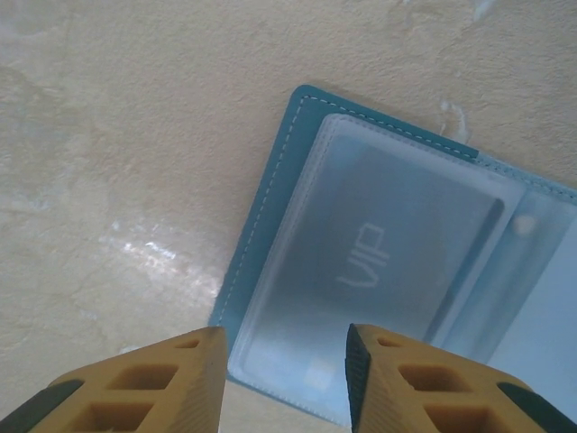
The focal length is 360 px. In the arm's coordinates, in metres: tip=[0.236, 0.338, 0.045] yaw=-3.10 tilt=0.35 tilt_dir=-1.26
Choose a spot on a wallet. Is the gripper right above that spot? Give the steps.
Wallet: at (261, 204)
Going straight down, the gripper lands at: (296, 308)
Gap right in the image ≈ -0.012 m
Gap up in the image ≈ 0.034 m
Image right, in the arm's axes = (cos(yaw), sin(yaw)) = (cos(-3.10), sin(-3.10)) = (-0.999, -0.042)
Image up, in the arm's axes = (-sin(yaw), cos(yaw)) = (0.042, -0.999)
Move = gap right · image right + gap up · image up = -0.012 · (-0.999, -0.042) + 0.034 · (0.042, -0.999) = (0.013, -0.033) m
Goal = tip + move = (0.236, 0.338) + (0.013, -0.033) = (0.249, 0.305) m
Distance to move = √(0.013² + (-0.033)²) = 0.035 m
Lined up (within 0.02 m)? 0.035 ≥ 0.02, so no
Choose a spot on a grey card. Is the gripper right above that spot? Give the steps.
Grey card: at (397, 244)
Going straight down, the gripper lands at: (296, 308)
Gap right in the image ≈ 0.031 m
Gap up in the image ≈ 0.023 m
Image right, in the arm's axes = (cos(yaw), sin(yaw)) = (cos(-3.10), sin(-3.10)) = (-0.999, -0.042)
Image up, in the arm's axes = (-sin(yaw), cos(yaw)) = (0.042, -0.999)
Move = gap right · image right + gap up · image up = 0.031 · (-0.999, -0.042) + 0.023 · (0.042, -0.999) = (-0.030, -0.024) m
Goal = tip + move = (0.236, 0.338) + (-0.030, -0.024) = (0.206, 0.314) m
Distance to move = √((-0.030)² + (-0.024)²) = 0.038 m
Lined up (within 0.02 m)? 0.038 ≥ 0.02, so no
